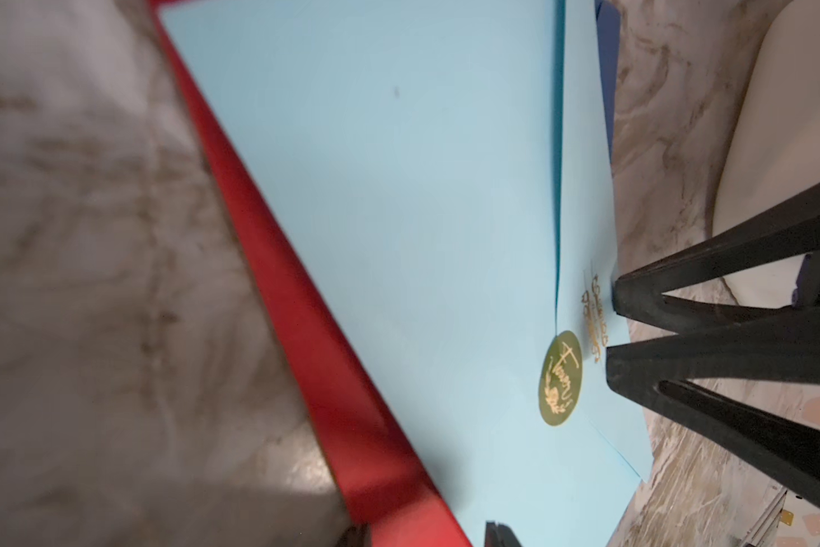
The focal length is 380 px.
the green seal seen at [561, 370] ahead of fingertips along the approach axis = 2.1 inches.
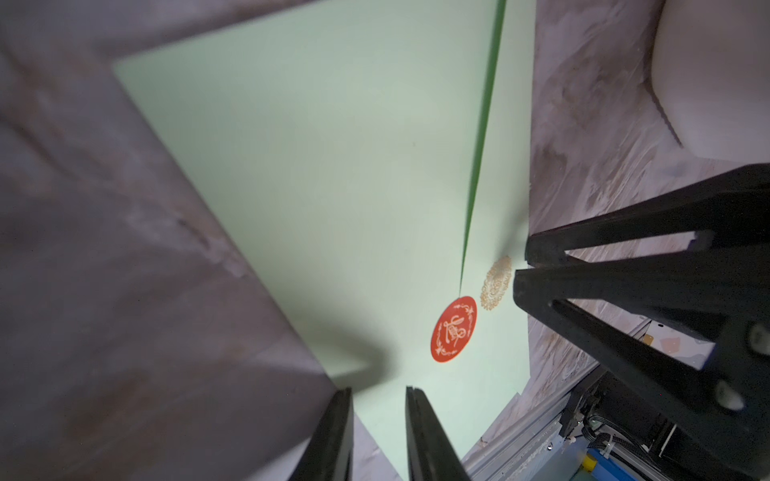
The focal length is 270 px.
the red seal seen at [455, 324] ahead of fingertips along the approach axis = 1.2 inches.
